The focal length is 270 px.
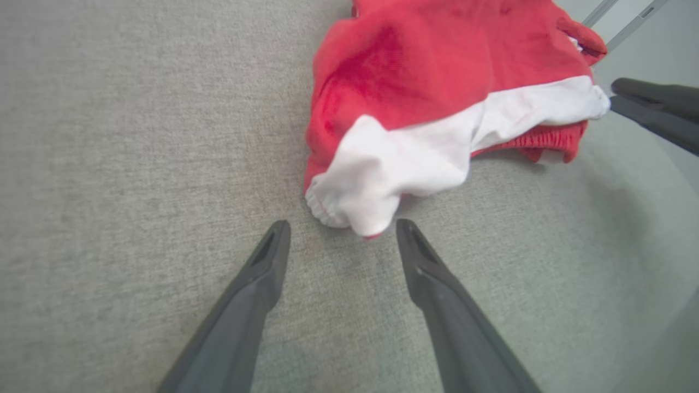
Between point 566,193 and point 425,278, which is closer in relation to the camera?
point 425,278

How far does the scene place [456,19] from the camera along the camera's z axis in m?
0.113

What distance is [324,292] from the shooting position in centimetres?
10.5

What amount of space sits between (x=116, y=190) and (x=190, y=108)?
1.83 inches

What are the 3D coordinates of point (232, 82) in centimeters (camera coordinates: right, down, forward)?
(-5.8, -6.3, 13.2)

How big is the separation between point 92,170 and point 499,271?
18.7cm

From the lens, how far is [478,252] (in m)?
0.143

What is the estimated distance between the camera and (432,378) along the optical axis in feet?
0.350

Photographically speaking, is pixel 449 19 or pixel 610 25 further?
pixel 610 25

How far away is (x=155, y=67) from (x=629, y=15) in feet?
4.468

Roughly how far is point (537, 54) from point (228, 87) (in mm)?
170

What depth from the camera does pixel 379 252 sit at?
12.0 cm

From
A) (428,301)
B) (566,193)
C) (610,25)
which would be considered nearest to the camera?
(428,301)

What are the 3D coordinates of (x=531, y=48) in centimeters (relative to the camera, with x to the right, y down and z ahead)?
(10.4, -9.1, 14.8)

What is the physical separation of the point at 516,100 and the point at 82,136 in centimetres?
20.1

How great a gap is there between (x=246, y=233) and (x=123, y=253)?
0.128 feet

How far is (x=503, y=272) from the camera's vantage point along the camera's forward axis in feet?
0.477

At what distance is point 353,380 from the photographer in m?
0.097

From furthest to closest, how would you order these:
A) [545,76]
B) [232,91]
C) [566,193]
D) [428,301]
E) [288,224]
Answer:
1. [566,193]
2. [545,76]
3. [232,91]
4. [288,224]
5. [428,301]

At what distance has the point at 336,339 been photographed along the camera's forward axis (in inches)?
3.94

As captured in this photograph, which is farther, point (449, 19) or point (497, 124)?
point (497, 124)

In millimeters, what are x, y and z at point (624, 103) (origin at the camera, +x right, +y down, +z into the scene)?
(177, -68, 163)

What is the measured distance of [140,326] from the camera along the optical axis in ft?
0.261
